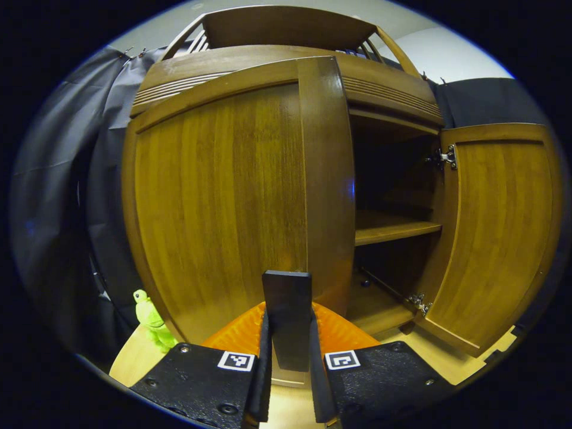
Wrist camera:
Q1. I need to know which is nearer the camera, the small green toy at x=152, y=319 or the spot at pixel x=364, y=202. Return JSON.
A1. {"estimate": "small green toy at x=152, y=319"}

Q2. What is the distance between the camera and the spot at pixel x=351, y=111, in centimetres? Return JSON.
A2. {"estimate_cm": 22}

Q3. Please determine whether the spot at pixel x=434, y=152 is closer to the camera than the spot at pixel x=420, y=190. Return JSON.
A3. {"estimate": true}

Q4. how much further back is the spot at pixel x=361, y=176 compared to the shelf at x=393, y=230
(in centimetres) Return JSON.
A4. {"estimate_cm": 31}

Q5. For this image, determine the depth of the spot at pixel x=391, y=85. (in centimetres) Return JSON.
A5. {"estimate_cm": 21}

